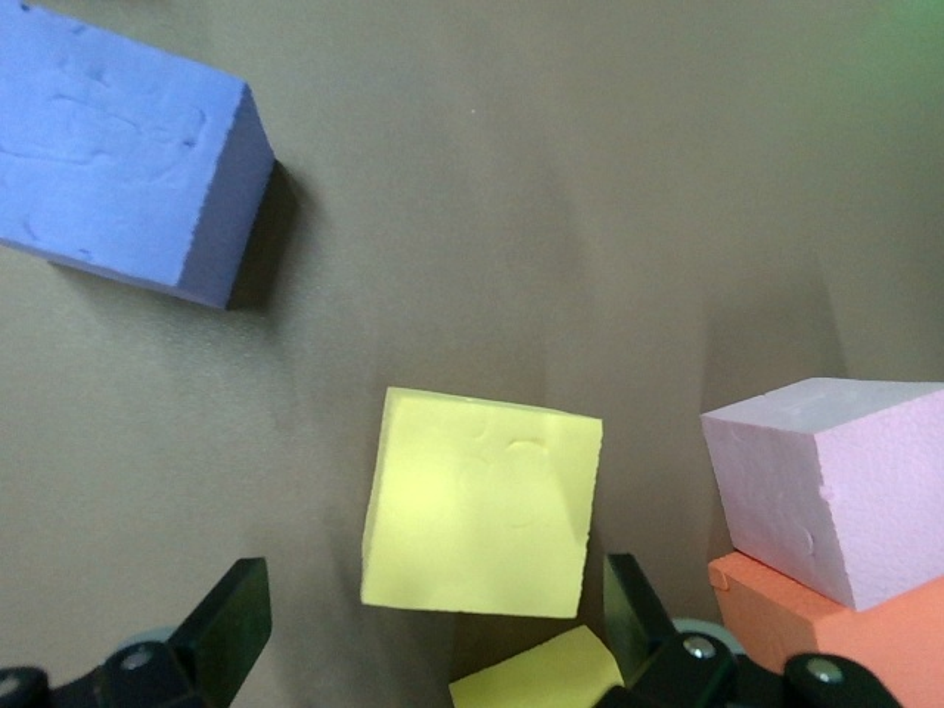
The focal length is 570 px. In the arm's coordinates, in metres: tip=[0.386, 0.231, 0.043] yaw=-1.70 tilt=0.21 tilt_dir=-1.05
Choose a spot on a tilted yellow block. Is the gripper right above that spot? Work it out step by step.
Tilted yellow block: at (481, 503)
Going straight down, the gripper lands at: (437, 564)
Offset right in the picture ≈ 0.013 m
Offset up in the picture ≈ 0.018 m
Picture right, in the arm's axes = (cos(yaw), sin(yaw)) = (cos(-1.70), sin(-1.70)) = (-0.129, -0.992)
Picture up, in the arm's axes = (-sin(yaw), cos(yaw)) = (0.992, -0.129)
Move = offset right * picture right + offset up * picture up = 0.013 * (-0.129, -0.992) + 0.018 * (0.992, -0.129) = (0.016, -0.015) m
New position = tip + move = (0.386, 0.231) + (0.016, -0.015) = (0.402, 0.216) m
Distance to move = sqrt(0.016^2 + (-0.015)^2) = 0.022 m
Lined up (within 0.02 m)? 0.022 >= 0.02, so no
